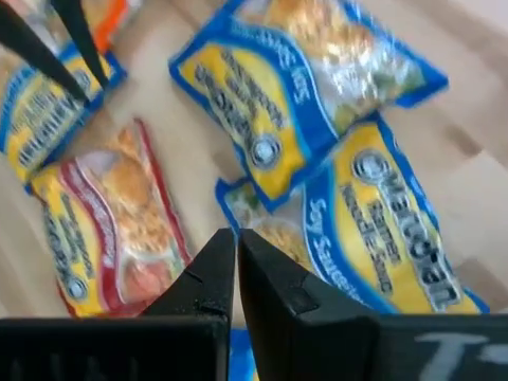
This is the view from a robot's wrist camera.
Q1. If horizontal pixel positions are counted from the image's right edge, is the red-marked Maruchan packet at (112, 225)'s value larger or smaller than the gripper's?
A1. larger

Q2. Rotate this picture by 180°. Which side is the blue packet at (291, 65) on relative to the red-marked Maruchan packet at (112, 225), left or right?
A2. left

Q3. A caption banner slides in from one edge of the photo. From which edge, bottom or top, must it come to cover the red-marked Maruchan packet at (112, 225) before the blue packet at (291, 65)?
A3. bottom

